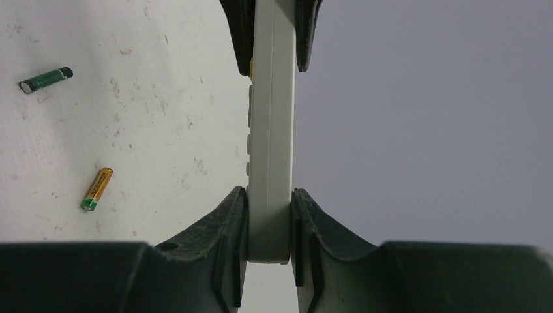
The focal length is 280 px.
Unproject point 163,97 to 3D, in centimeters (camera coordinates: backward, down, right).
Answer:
(-38.0, -7.9, -15.0)

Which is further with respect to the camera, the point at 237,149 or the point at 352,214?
the point at 352,214

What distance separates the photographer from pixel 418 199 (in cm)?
72.2

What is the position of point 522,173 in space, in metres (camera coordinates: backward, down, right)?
(-0.636, 0.039, 0.564)

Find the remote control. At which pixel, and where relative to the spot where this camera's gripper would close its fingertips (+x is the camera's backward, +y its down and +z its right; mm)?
(271,130), offset (26, -29, 2)

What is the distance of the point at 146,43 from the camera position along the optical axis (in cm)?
36.4

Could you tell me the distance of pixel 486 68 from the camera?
2.036 feet

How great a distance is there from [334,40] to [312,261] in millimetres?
734

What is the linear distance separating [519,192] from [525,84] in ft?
0.796

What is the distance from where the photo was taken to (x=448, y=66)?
64.3 cm

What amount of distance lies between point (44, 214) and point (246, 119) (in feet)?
1.524

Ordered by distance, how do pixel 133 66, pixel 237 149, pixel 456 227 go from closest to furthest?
pixel 133 66 → pixel 237 149 → pixel 456 227

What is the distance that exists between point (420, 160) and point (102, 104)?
2.248 feet

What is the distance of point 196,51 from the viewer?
0.483 metres

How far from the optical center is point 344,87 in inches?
28.64

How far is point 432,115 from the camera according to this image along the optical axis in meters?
0.674

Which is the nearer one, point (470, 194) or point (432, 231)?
point (470, 194)

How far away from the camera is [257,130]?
0.123m
